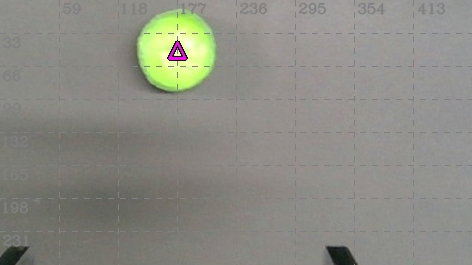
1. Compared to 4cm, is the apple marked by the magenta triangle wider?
yes
